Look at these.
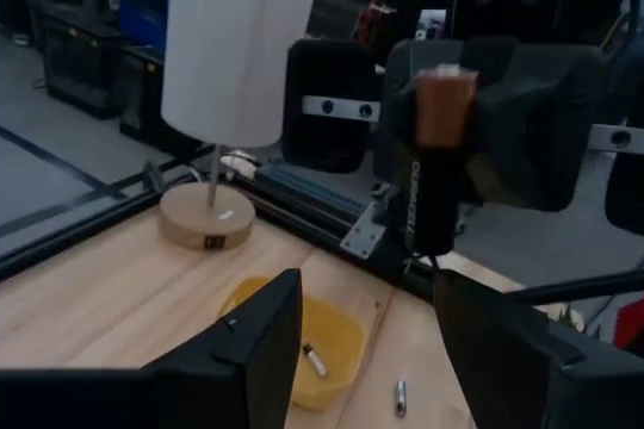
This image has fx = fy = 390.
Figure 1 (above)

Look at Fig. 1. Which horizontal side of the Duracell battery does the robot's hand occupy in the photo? left
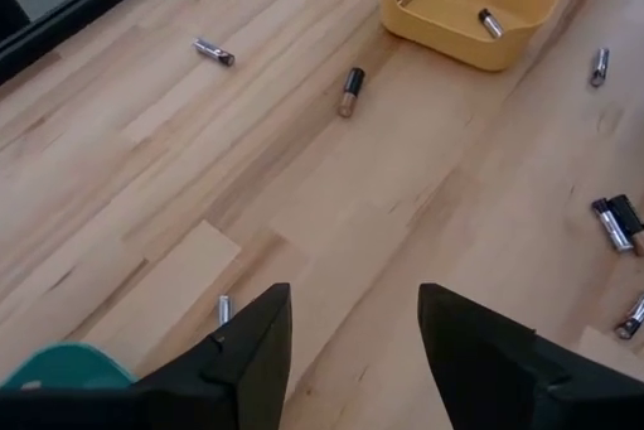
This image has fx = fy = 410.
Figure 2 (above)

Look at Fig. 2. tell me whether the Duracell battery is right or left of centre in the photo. right
